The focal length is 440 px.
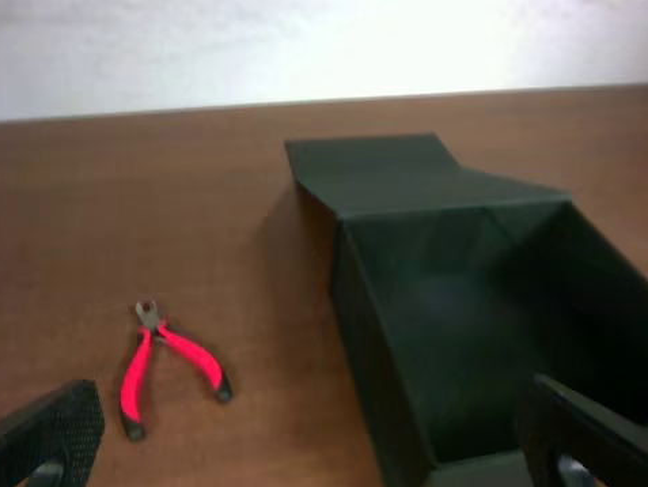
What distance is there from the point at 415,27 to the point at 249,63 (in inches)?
9.11

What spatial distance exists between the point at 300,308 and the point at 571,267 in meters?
0.224

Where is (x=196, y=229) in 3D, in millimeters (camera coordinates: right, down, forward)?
(-124, -14, 423)

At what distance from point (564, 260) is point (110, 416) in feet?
1.200

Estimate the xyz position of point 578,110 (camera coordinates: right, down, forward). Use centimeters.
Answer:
(39.0, -20.4, 68.4)

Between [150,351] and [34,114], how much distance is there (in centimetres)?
41.1

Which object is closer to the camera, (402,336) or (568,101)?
(402,336)

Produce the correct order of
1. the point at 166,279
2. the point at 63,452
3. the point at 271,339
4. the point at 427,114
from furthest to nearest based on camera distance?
the point at 427,114 > the point at 166,279 > the point at 271,339 > the point at 63,452

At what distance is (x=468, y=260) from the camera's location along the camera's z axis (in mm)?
391

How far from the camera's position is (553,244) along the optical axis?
382mm

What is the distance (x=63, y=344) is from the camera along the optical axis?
0.320 meters

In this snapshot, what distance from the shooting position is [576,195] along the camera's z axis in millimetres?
516

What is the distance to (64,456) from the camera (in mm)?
81

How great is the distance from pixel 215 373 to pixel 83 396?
0.223 metres

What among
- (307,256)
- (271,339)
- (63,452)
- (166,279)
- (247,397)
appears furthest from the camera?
(307,256)

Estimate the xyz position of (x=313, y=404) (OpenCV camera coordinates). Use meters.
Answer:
(-0.008, 0.111, 0.304)

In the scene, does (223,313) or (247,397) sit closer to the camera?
(247,397)

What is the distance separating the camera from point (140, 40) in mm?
521

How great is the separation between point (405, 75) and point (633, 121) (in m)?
0.352

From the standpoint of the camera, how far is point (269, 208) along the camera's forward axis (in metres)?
0.454

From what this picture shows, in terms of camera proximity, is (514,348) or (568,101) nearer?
(514,348)

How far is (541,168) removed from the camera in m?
0.553

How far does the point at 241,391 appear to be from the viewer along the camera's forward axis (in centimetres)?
30.6
